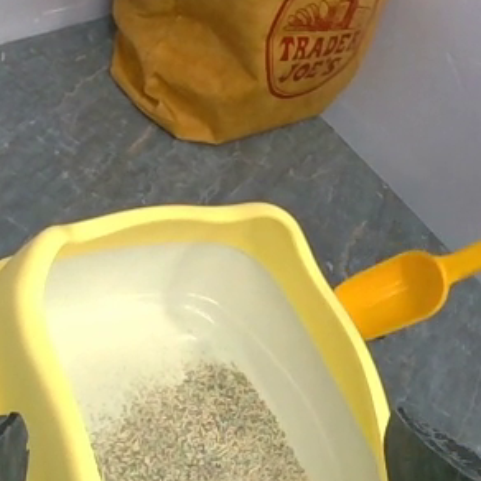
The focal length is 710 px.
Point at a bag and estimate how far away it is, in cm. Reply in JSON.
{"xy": [246, 17], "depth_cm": 67.1}
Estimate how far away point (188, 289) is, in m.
0.65
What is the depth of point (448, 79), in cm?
82.3
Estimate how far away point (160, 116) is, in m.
0.75
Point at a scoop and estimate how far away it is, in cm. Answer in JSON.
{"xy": [391, 295], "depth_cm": 61.8}
